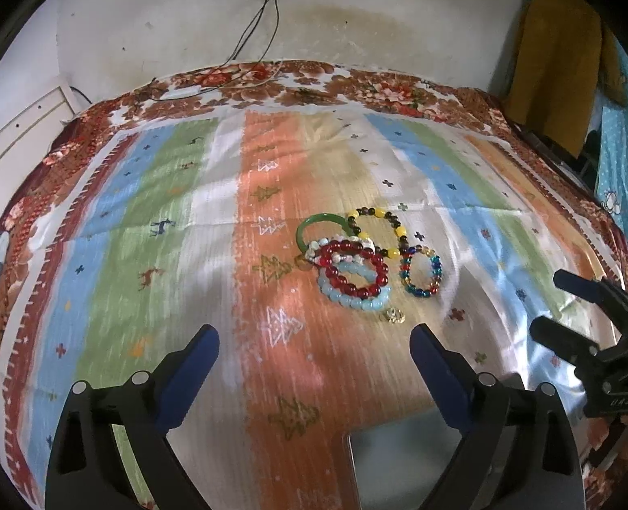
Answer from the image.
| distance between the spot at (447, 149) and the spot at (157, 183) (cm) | 64 |
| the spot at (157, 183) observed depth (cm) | 34 |
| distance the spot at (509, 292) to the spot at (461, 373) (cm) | 29 |
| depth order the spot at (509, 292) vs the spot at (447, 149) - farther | spot at (447, 149) |
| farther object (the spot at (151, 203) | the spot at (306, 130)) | spot at (306, 130) |
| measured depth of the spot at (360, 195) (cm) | 35 |
